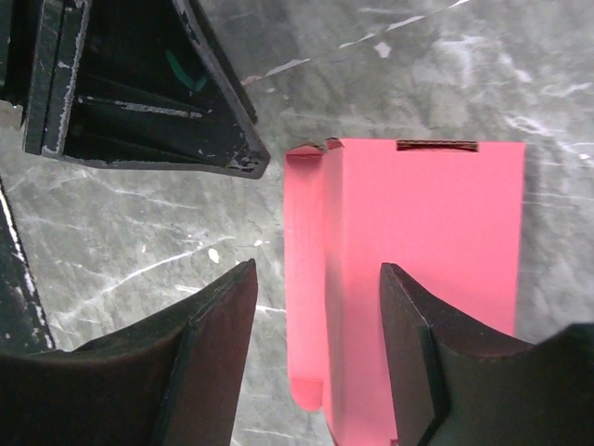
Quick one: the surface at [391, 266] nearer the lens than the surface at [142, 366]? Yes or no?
No.
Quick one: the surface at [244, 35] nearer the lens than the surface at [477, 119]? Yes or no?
No.
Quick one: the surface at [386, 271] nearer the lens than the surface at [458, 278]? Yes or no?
Yes.
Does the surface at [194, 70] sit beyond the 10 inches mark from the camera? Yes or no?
No.
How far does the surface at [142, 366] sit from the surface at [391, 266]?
3.5 inches.
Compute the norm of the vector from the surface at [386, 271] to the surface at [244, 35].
6.0 inches.
